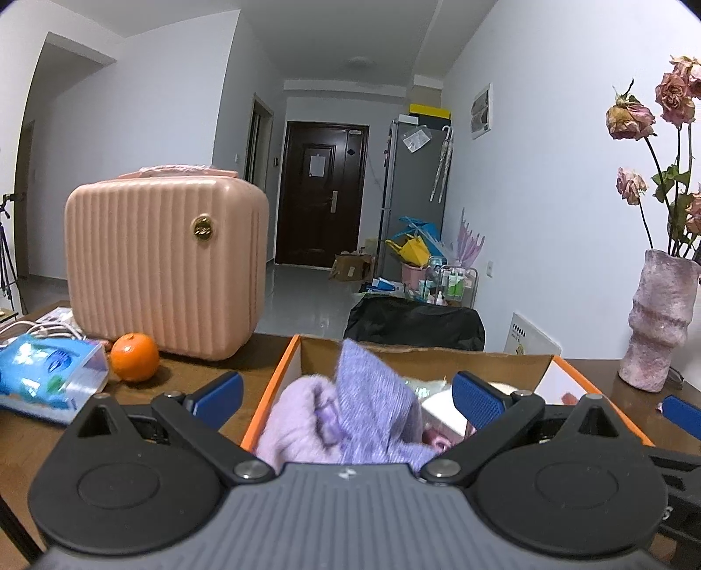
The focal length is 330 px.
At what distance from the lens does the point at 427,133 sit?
2.66 metres

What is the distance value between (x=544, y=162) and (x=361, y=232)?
11.866ft

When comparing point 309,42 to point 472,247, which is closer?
point 472,247

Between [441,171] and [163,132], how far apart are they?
2495 mm

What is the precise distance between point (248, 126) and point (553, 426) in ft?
11.65

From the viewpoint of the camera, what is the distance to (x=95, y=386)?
0.27 metres

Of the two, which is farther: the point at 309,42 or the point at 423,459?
the point at 309,42

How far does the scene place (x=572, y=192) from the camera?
0.97 meters

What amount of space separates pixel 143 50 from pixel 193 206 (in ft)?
10.80

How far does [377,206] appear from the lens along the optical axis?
180.95 inches

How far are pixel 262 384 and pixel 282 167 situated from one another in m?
4.59

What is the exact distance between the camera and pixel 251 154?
3.38 metres

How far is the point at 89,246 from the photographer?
0.34m

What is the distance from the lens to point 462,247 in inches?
88.12

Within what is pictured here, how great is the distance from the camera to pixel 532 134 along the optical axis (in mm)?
1241

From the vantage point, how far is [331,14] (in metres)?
2.12

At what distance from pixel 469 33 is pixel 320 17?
133.2cm

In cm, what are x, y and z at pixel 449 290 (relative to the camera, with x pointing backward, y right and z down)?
(-183.5, 57.9, -1.7)

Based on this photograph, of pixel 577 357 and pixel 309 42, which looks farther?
pixel 309 42

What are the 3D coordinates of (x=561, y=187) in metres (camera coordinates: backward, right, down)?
(-1.048, 0.837, -0.420)

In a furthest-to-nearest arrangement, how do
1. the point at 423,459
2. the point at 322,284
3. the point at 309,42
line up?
the point at 322,284 → the point at 309,42 → the point at 423,459

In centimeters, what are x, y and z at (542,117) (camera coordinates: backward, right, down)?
(-113.5, 87.3, -79.3)

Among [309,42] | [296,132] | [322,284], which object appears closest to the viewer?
[309,42]
